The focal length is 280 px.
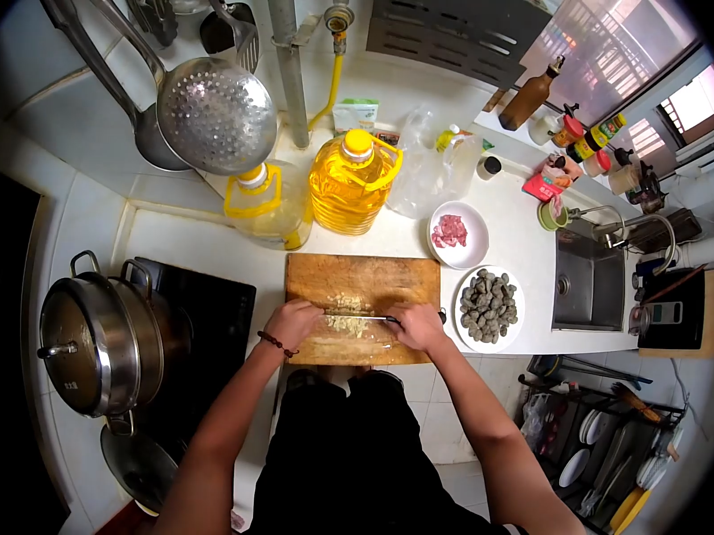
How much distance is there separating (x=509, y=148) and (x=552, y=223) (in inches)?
11.42

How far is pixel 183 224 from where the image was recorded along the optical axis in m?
0.658

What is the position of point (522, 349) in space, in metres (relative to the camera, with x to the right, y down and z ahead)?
(0.514, 0.255, 0.709)

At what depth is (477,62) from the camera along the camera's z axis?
1.115 ft

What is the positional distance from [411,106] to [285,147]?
0.370 metres

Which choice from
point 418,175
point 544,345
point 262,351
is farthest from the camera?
point 544,345

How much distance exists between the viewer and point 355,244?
0.703 m

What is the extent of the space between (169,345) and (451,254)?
69.9 cm

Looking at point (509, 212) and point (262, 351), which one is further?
point (509, 212)

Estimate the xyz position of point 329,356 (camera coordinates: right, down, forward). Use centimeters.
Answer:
(-6.7, 22.0, 64.8)

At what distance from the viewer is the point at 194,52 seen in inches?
9.34

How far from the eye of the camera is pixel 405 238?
0.730m

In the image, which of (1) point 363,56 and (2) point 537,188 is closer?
(1) point 363,56

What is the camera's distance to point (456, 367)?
442mm

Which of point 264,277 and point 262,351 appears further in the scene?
point 264,277

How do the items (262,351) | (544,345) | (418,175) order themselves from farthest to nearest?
(544,345), (418,175), (262,351)

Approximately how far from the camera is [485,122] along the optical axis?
625 mm

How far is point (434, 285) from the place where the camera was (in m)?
0.693

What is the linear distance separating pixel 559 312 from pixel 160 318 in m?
1.461

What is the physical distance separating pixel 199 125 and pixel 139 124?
0.074 m

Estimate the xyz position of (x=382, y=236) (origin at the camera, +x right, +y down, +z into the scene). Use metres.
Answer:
(0.068, -0.082, 0.728)

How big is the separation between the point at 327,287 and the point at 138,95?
56.2cm

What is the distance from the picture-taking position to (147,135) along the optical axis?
206 mm
